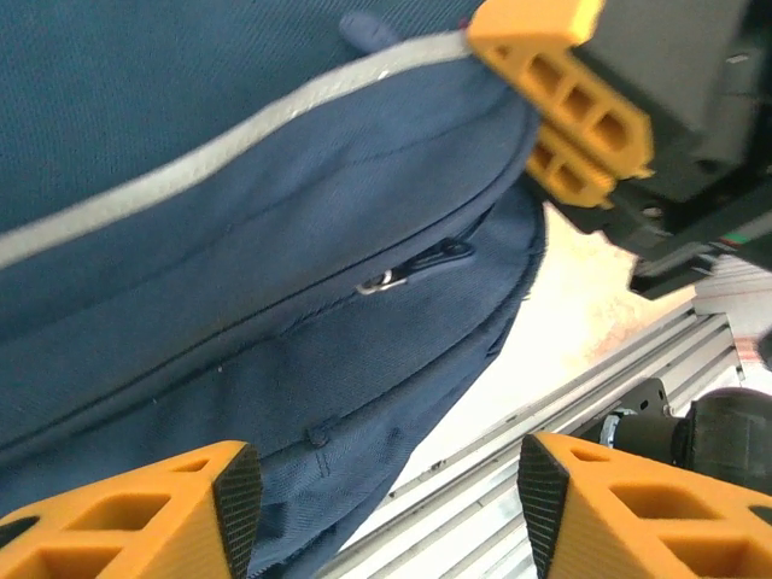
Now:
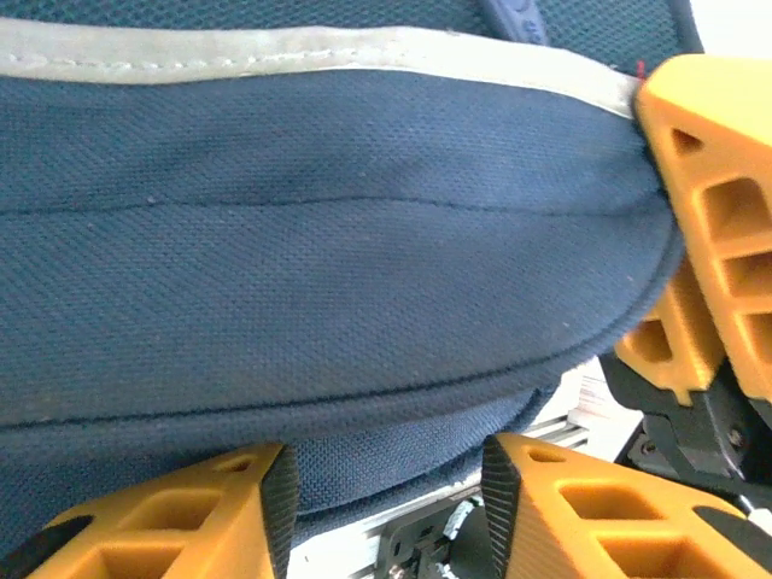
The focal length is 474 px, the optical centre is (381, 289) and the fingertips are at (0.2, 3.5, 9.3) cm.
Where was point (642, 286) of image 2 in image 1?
[514, 146]
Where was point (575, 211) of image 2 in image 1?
[458, 124]
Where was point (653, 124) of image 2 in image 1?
[482, 51]
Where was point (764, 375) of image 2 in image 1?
[621, 159]
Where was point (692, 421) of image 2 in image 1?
[618, 216]
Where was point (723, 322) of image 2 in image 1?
[584, 142]
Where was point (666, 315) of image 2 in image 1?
[565, 157]
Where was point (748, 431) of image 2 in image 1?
[660, 203]
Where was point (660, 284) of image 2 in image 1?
[529, 138]
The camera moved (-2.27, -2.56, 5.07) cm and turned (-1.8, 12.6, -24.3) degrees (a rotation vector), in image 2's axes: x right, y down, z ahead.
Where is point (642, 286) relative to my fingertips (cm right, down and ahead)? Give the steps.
Same point in image 1: (514, 146)
Lens distortion: small
Corrected for the turn = (514, 146) rotated by (1.8, -12.6, 24.3) degrees = (458, 181)
Shift in x = 458 - 642 = -184 px
Pixels from centre = 458 - 381 = 77 px
Depth = (focal length × move right - pixels from centre × move ahead) / shift = (474 × (-2.27) - 77 × 5.07) / (-184) = (-1075.98 - 390.39) / (-184) = -1466.37 / (-184) = 8.0 cm
Right of the camera = (x - centre x) × depth / focal length = (642 - 381) × 8.0 / 474 = 4.4 cm
Down from the camera = (y - centre y) × depth / focal length = (286 - 289) × 8.0 / 474 = -0.1 cm
Offset = (right, down, depth) - fingertips = (4.4, -0.1, 8.0) - (0.2, 3.5, 9.3) = (4.2, -3.6, -1.3) cm
Between the fingers? no
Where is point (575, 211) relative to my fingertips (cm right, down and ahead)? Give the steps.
Same point in image 1: (458, 124)
Lens distortion: small
Corrected for the turn = (458, 124) rotated by (1.8, -12.6, 24.3) degrees = (419, 136)
Shift in x = 419 - 575 = -156 px
Pixels from centre = 419 - 381 = 38 px
Depth = (focal length × move right - pixels from centre × move ahead) / shift = (474 × (-2.27) - 38 × 5.07) / (-156) = (-1075.98 - 192.66) / (-156) = -1268.64 / (-156) = 8.1 cm
Right of the camera = (x - centre x) × depth / focal length = (575 - 381) × 8.1 / 474 = 3.3 cm
Down from the camera = (y - centre y) × depth / focal length = (211 - 289) × 8.1 / 474 = -1.3 cm
Offset = (right, down, depth) - fingertips = (3.3, -1.3, 8.1) - (0.2, 3.5, 9.3) = (3.1, -4.8, -1.2) cm
Between the fingers? no
